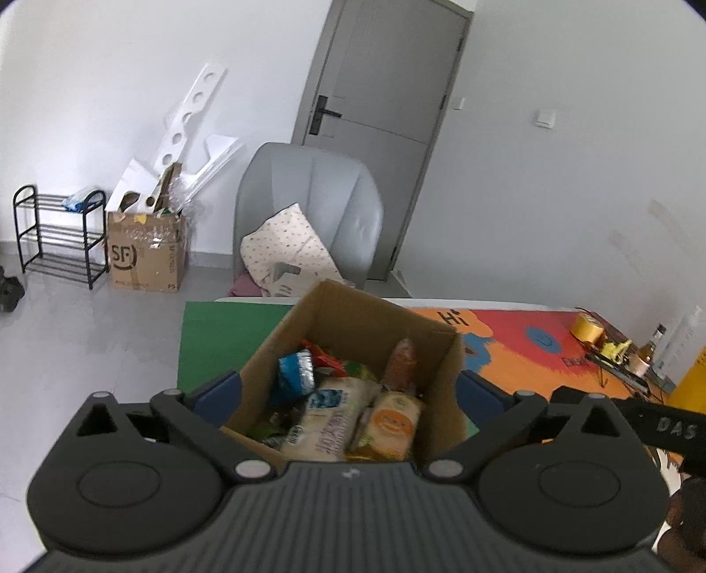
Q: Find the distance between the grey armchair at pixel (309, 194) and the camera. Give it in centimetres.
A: 103 centimetres
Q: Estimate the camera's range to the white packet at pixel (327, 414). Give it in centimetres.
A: 24 centimetres
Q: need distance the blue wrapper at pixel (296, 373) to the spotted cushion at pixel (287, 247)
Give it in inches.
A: 29 inches
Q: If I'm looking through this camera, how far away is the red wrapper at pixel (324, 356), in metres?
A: 0.30 metres
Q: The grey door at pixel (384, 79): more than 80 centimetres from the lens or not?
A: yes
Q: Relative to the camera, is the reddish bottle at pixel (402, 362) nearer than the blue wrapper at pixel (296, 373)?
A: no
